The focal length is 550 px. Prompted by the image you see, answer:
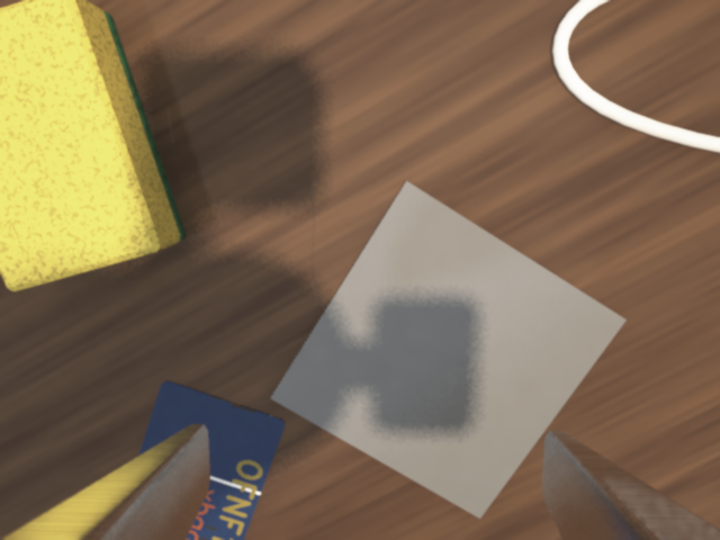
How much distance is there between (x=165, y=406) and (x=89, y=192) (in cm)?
9.5

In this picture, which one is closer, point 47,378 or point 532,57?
point 532,57

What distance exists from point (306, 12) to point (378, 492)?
19.5 centimetres

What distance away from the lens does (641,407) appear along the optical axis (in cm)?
23.0

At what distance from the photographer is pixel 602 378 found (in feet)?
0.75

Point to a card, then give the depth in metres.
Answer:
[231,455], 0.234 metres

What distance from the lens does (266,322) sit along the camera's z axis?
8.82 inches

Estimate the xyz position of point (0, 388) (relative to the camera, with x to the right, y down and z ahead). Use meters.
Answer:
(-0.149, 0.049, 0.230)

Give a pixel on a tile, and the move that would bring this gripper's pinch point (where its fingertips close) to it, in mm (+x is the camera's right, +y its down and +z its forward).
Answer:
(446, 352), offset (32, -6, 107)

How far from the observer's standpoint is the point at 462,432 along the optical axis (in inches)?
9.07

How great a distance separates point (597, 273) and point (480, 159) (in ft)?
0.21

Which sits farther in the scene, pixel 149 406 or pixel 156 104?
pixel 149 406

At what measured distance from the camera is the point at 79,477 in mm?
238

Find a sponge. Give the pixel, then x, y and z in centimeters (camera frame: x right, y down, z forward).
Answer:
(74, 149), at (-9.3, -4.0, 18.1)

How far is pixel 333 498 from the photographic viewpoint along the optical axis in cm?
23.9

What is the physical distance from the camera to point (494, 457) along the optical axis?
232mm

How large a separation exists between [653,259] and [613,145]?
0.157ft

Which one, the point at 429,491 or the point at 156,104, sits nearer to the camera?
the point at 156,104

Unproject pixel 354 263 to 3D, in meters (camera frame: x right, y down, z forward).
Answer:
(-0.002, -0.002, 0.217)

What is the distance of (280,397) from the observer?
22.8 cm
